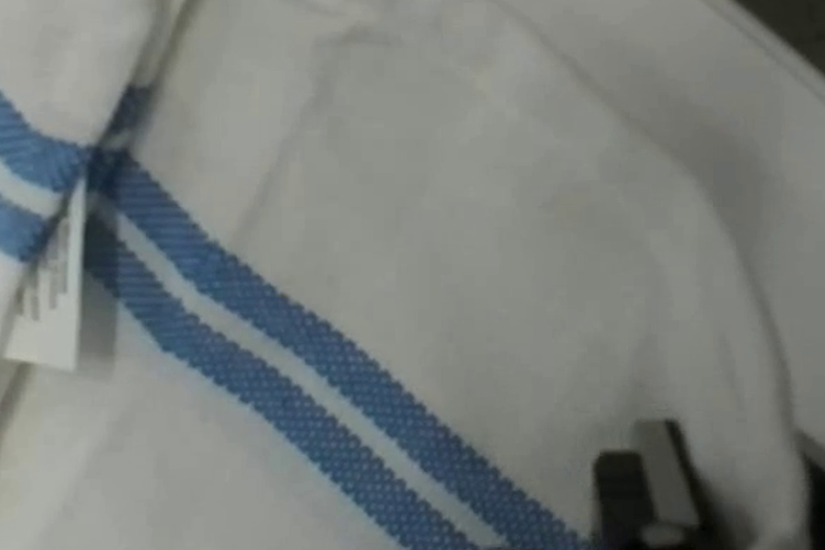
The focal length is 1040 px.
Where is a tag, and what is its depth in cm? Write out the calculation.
Position in the image: (55, 309)
Opposite edges: (38, 366), (65, 206)
Apparent size = sqrt((65 - 38)**2 + (366 - 206)**2) = 162 px
Actual size ~ 3.2 cm
Depth = focal length * actual size / apparent size = 1040 * 3.2 / 162 = 20.5 cm
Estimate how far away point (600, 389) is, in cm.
17.5
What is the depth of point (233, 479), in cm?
19.9
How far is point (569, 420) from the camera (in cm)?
17.8
